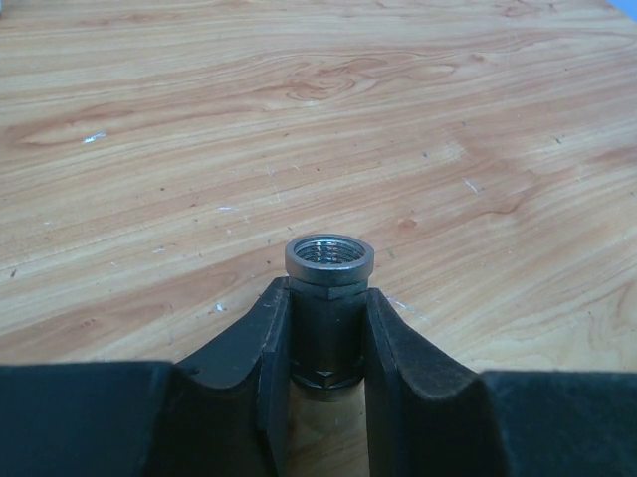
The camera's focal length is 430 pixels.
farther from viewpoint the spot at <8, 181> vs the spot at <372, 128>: the spot at <372, 128>
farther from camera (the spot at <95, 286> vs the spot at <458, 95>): the spot at <458, 95>
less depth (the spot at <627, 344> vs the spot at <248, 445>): the spot at <248, 445>
